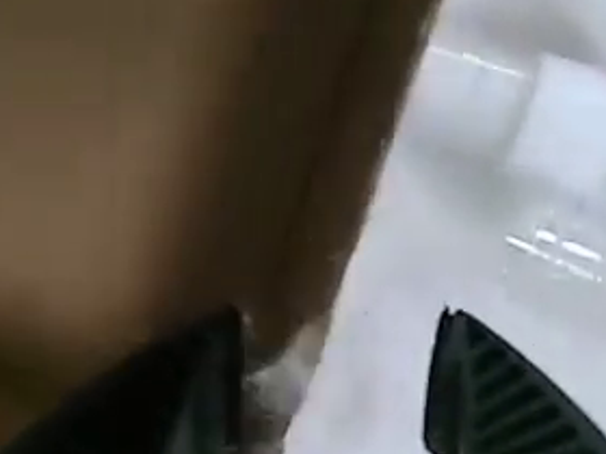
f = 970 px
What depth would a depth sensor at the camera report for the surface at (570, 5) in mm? 179 millimetres.
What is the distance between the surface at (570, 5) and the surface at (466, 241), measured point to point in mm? 47 millimetres.
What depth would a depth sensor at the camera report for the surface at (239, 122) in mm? 182 millimetres.
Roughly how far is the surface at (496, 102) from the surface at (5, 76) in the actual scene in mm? 91 millimetres.
